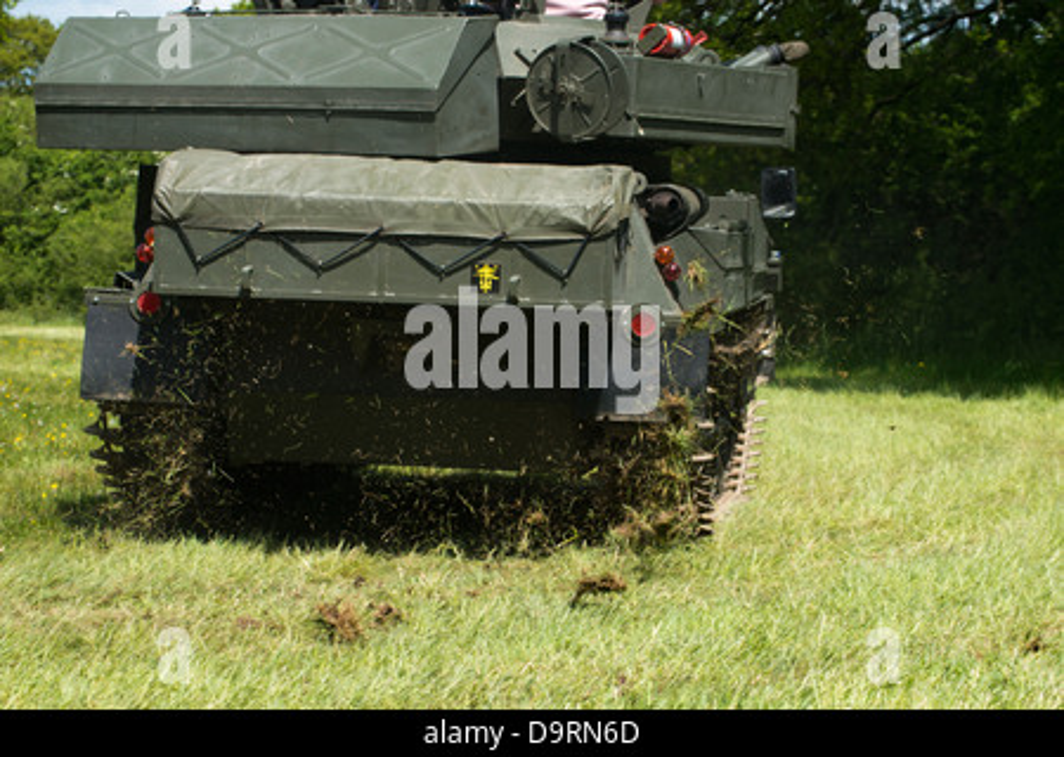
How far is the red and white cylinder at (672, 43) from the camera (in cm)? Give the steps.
Opposite edges: (638, 34), (705, 41)
Real size ≈ 30.1 cm
Size in the image = √((705 - 638)² + (41 - 34)²) = 67 px
Focal length ≈ 3200 px
Depth = focal length × real size / size in the image = 3200 × 30.1 / 67 = 1437.6 cm
